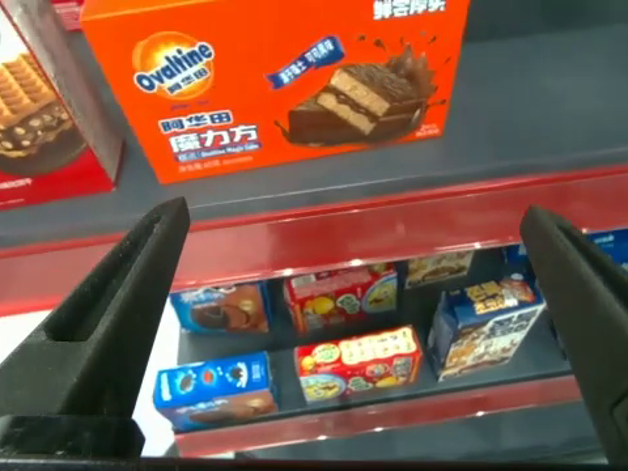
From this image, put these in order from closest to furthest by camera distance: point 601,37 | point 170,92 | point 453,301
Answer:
point 170,92 → point 601,37 → point 453,301

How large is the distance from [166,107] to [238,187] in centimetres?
5.6

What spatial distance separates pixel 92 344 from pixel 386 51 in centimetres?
18.9

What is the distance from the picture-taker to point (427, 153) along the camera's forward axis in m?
0.254

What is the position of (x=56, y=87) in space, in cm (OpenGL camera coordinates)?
(-12.5, 7.2, -21.0)

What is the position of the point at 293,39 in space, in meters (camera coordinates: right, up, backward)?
(-0.010, 0.091, -0.201)

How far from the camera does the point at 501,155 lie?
0.826ft

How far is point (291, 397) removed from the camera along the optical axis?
574 mm

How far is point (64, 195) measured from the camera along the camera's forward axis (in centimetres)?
25.5

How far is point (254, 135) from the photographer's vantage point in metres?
0.240

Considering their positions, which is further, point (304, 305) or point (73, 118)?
point (304, 305)

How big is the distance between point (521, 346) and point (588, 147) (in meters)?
0.400

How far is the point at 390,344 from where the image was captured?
1.713 feet

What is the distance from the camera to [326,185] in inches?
9.51

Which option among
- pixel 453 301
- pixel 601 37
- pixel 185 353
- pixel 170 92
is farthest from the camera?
pixel 185 353

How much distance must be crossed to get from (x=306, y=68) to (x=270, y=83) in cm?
2.0

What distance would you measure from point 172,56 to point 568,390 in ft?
2.025

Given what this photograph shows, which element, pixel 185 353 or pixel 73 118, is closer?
pixel 73 118

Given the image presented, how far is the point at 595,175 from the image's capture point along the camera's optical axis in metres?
0.244

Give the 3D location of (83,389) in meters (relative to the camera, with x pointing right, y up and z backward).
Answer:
(-0.039, -0.026, -0.072)

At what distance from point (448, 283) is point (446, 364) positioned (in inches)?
5.83

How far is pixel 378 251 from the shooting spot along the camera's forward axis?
25.2cm
